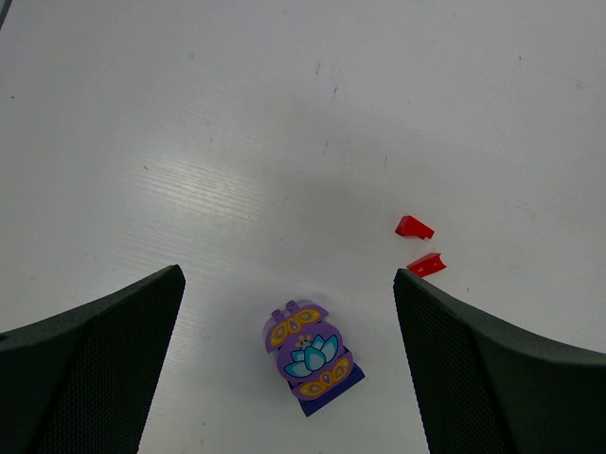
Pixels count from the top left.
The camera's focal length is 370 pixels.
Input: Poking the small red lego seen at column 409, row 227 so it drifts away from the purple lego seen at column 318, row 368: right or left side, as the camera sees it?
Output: left
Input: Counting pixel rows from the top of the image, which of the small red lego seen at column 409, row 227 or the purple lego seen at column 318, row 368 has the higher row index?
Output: the purple lego
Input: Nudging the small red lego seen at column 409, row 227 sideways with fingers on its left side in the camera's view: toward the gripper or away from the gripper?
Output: away from the gripper
